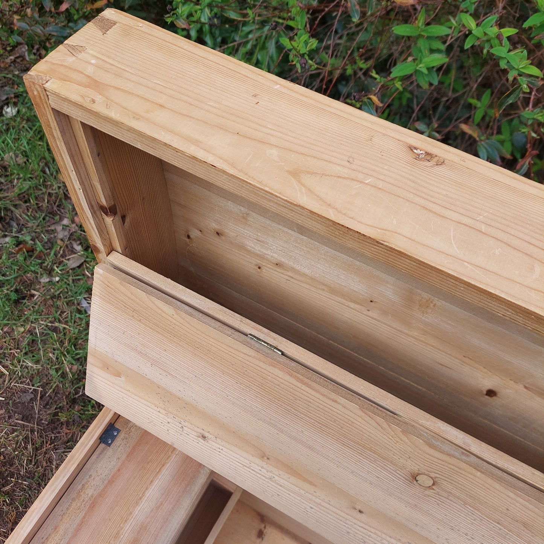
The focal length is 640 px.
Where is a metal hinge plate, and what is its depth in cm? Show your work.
Pixel: (265, 343)
Opposite edges: (247, 334), (283, 353)
Size in pixels = √((283 - 247)² + (353 - 334)²) = 41 px
Physical size ≈ 4.8 cm
Distance = focal length × physical size / size in pixels = 640 × 4.8 / 41 = 74.9 cm
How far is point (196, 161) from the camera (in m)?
0.60
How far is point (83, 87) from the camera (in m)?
0.62
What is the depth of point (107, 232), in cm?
79.4
